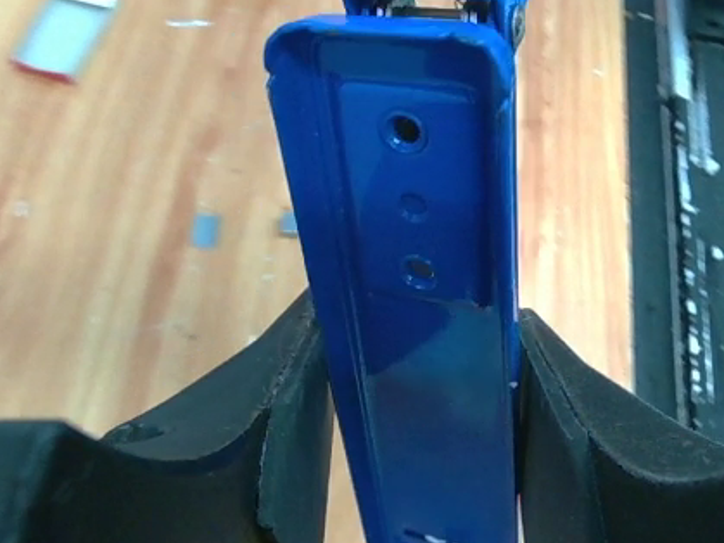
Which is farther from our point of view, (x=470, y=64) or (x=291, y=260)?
(x=291, y=260)

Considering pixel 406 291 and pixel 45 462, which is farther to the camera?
pixel 406 291

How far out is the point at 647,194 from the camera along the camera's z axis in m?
0.418

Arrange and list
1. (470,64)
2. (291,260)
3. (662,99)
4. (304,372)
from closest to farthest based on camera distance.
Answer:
(470,64) < (304,372) < (291,260) < (662,99)

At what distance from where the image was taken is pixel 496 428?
0.365 ft

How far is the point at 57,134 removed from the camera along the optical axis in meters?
0.415

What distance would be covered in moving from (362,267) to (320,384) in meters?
0.021

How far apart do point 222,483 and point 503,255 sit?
0.048m

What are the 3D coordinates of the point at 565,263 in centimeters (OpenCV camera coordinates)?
(12.2, -0.5, 39.2)

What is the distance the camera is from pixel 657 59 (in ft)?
1.503

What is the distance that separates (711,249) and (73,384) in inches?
14.60

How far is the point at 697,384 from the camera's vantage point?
0.368 m

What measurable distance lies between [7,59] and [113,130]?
0.085 m

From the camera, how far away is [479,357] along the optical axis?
0.105 meters

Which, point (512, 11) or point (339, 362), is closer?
point (512, 11)

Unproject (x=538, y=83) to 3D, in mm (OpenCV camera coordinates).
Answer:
(118, -126, 438)

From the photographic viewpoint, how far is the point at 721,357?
373 millimetres

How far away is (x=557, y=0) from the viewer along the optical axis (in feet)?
1.524

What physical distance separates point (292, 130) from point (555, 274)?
0.323 meters

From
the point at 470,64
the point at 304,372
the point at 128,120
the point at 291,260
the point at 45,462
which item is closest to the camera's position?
the point at 45,462

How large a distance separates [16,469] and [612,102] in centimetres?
45.7

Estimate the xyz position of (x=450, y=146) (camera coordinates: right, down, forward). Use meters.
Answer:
(0.011, -0.016, 0.084)

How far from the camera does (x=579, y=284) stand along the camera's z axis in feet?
1.272
